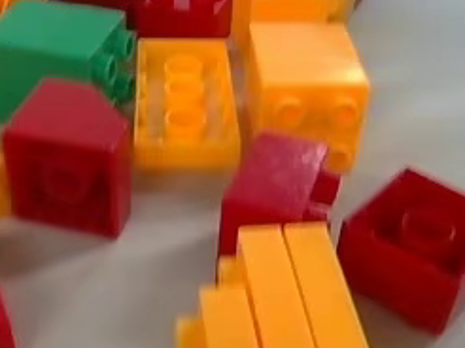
how wide would u say the yellow brick at (x=186, y=120) is
=> 3.2 cm
Find the depth of the green block at (x=38, y=38).
=> 22.7 cm
I want to know how far the yellow brick at (x=186, y=120) is from the camera.
=> 23.3 cm
